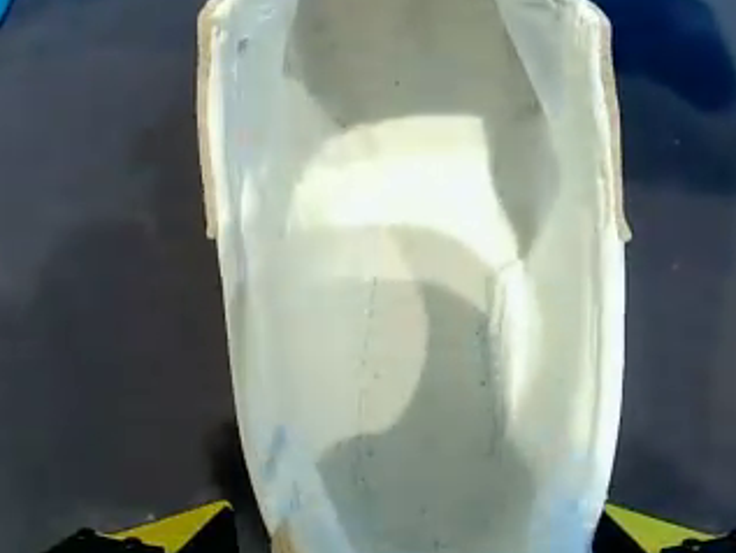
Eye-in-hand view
(1) Could you estimate how far the spot at (x=644, y=52) is from the camera in inches?
Solution: 7.9 inches
(2) Depth-wise, the spot at (x=720, y=375) or the spot at (x=66, y=177): which comes first?
Solution: the spot at (x=720, y=375)
(3) How far apart are the spot at (x=66, y=177) and the spot at (x=644, y=52) in real space, point to point in inches?
Solution: 11.3 inches
(4) Could you estimate how far the spot at (x=648, y=19) is from the camera in inches?
Solution: 8.1 inches
(5) Check whether the spot at (x=688, y=70) lies at a greater depth than the spot at (x=210, y=468).
Solution: yes
(6) What's the camera depth reading for the spot at (x=177, y=347) in inches?
Solution: 7.1 inches
(7) The spot at (x=688, y=70) and the spot at (x=210, y=468): distance in inches?
Solution: 11.4 inches
(8) how far is the spot at (x=720, y=375) from the spot at (x=177, y=347) in real life
(in inches)
Solution: 8.9 inches
